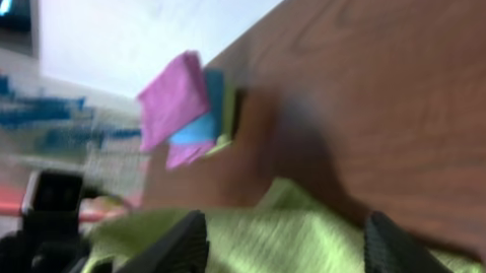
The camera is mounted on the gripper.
Pointing the fingers straight at the light-green cloth at [284, 247] calls for a shift of 0 cm right and 16 cm down.
The remaining forward travel before the fingers are even with the light-green cloth at [284, 247] is 15 cm.
